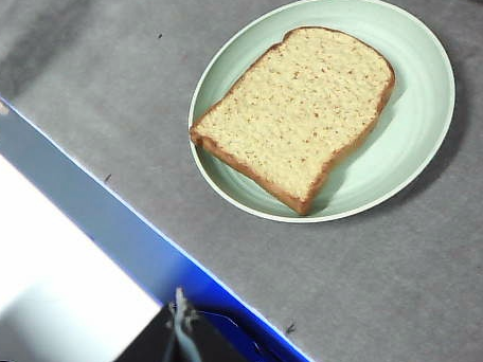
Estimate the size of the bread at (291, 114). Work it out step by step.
Actual size ≈ 14.0 cm
Opposite edges: (245, 175), (351, 36)
Apparent size = √((351 - 245)² + (175 - 36)²) = 175 px
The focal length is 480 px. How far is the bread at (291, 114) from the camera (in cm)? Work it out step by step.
Depth = focal length × actual size / apparent size = 480 × 14.0 / 175 = 38.4 cm
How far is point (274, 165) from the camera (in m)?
0.358
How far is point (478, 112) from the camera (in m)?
0.345
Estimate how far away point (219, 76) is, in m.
0.420
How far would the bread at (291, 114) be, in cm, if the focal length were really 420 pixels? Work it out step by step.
Depth = focal length × actual size / apparent size = 420 × 14.0 / 175 = 33.6 cm
